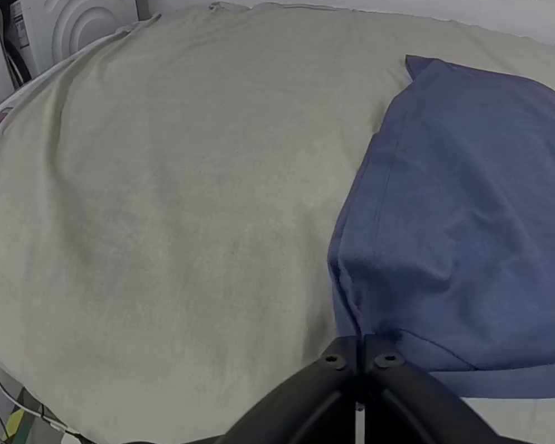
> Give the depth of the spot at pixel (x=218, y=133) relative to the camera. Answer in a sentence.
I'd estimate 31.6 centimeters.
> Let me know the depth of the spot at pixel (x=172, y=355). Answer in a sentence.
It's roughly 17.1 centimeters from the lens.
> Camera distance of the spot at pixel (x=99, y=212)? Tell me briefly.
Roughly 25.9 centimeters from the viewpoint.
